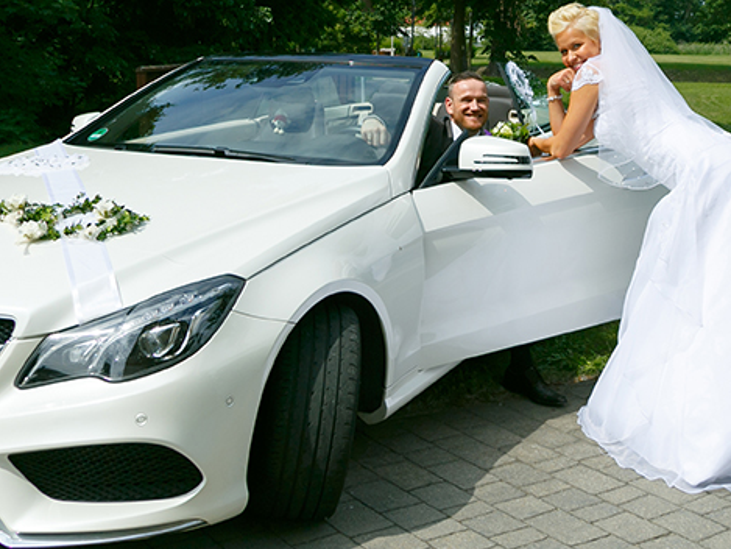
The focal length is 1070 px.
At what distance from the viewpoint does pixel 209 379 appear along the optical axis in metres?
3.10

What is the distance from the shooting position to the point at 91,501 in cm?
310

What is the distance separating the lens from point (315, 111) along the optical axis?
461cm

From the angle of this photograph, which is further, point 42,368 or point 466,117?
point 466,117

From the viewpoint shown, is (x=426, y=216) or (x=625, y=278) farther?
(x=625, y=278)

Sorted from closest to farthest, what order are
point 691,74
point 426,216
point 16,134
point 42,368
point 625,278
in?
point 42,368, point 426,216, point 625,278, point 16,134, point 691,74

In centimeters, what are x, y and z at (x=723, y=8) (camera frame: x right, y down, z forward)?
(1513, -1122, 4453)

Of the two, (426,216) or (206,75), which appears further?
(206,75)

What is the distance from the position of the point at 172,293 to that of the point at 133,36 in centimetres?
2352

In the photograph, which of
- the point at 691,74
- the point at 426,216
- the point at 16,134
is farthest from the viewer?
the point at 691,74

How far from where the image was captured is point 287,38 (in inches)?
1150

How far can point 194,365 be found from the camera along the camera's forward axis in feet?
10.1

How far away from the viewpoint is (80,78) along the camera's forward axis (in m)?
23.9

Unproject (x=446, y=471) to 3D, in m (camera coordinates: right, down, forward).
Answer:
(0.33, 0.79, 4.32)

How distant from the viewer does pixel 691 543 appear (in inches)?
146

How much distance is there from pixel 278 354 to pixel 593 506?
56.9 inches

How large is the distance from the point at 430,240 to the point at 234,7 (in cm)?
2186

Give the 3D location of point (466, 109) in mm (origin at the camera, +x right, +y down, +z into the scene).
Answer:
(473, -767, 4964)

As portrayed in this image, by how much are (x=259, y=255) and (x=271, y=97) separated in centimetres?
164

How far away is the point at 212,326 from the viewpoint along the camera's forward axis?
3138 mm

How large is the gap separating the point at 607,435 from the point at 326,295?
5.70 feet

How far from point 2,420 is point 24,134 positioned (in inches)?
659

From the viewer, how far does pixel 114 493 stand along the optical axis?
3.11m
